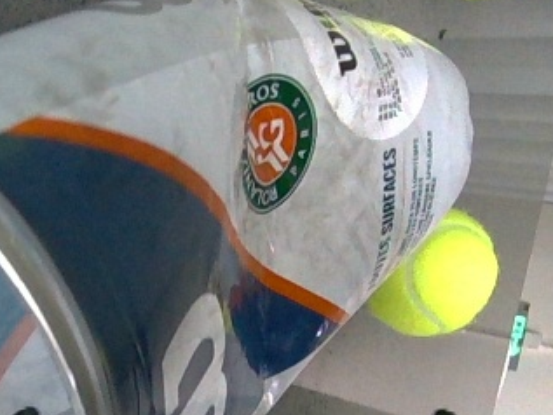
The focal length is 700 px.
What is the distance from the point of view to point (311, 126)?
0.509ft

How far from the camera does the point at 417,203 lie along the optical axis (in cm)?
20.8

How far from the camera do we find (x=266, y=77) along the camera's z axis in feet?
0.460

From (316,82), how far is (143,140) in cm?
6.2

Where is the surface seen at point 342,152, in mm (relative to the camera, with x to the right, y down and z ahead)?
(15, -12, 168)

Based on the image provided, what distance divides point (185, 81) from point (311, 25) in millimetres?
54

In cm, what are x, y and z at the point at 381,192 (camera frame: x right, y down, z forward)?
(2.6, -0.3, 18.6)

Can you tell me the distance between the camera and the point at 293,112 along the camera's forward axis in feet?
0.489

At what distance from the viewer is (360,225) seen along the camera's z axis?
7.04 inches

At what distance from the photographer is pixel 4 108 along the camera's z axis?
90 mm

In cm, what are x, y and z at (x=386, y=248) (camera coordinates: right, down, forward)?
(2.9, 1.2, 19.7)

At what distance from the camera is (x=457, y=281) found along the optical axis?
1.135ft

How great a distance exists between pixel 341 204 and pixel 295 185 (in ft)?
0.068

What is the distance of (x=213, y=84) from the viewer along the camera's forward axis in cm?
12.3

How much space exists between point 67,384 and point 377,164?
4.55 inches

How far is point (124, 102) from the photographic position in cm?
10.4
